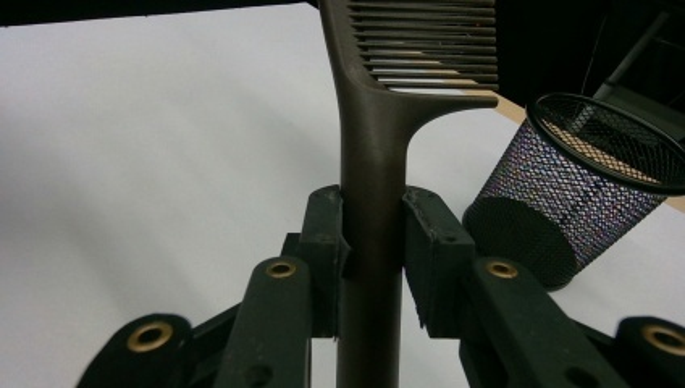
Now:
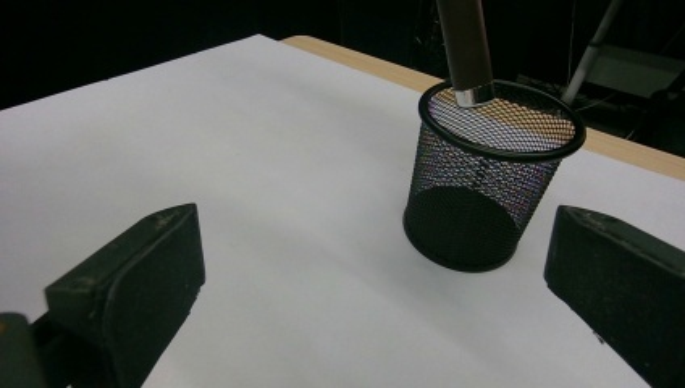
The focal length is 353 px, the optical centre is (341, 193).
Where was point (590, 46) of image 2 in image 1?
[605, 83]
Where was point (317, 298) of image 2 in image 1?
hidden
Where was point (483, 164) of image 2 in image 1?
[595, 184]
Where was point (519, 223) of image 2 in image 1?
[594, 251]
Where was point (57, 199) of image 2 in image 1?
[91, 135]
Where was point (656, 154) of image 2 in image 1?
out of view
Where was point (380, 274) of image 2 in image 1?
hidden
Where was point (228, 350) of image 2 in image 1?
hidden
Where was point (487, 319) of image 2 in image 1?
hidden
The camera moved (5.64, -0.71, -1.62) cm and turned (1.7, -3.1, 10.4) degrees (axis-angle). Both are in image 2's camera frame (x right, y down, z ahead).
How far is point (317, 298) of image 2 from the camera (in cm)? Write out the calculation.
In image 1: hidden, so can't triangulate
Depth by eye ≈ 21.8 cm
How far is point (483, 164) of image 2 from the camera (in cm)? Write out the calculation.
In image 1: (595, 184)
Lens distortion: small
Corrected for the turn = (595, 184) rotated by (-1.7, 3.1, -10.4) degrees = (619, 145)
Shift in x = 619 − 483 = 136 px
Pixels from centre = 619 − 341 = 278 px
Depth = (focal length × move right − pixels from centre × move ahead) / shift = (353 × 5.64 − 278 × (-1.62)) / 136 = (1990.92 − (-450.36)) / 136 = 2441.28 / 136 = 18.0 cm
